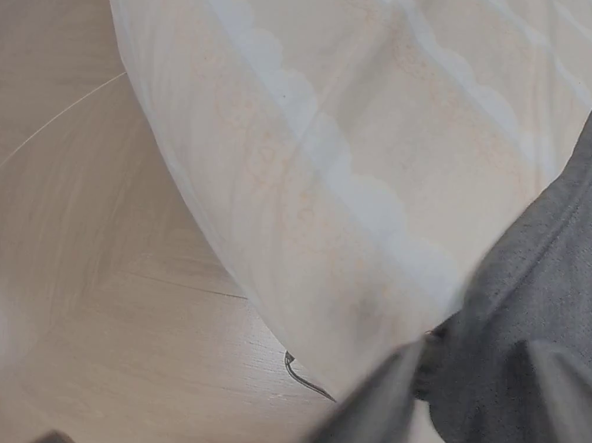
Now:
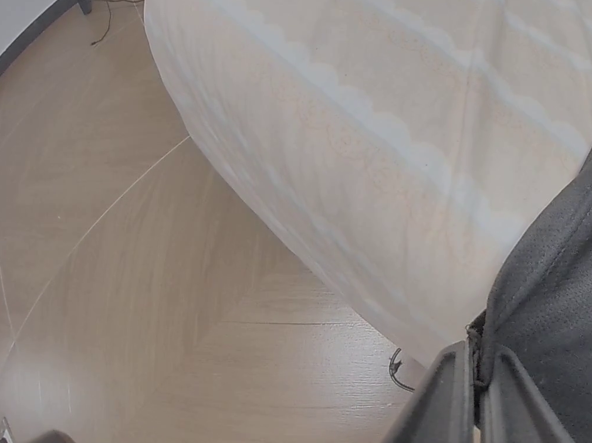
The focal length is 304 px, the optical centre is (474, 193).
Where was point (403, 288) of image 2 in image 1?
[230, 256]
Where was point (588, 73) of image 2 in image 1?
[541, 48]
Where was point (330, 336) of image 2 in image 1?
[227, 308]
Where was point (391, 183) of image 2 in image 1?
[237, 114]
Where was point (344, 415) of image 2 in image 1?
[230, 398]
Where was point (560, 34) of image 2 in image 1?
[520, 4]
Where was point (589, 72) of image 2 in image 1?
[543, 48]
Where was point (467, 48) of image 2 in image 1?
out of view
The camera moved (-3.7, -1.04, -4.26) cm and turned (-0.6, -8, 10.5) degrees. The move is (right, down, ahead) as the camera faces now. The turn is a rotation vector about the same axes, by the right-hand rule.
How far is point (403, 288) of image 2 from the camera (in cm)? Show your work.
Same point in image 1: (230, 256)
Lens distortion: too large to triangulate
Estimated depth ≈ 15.1 cm
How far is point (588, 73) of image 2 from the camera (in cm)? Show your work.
Same point in image 1: (541, 48)
Lens distortion: too large to triangulate
Estimated depth ≈ 21.3 cm
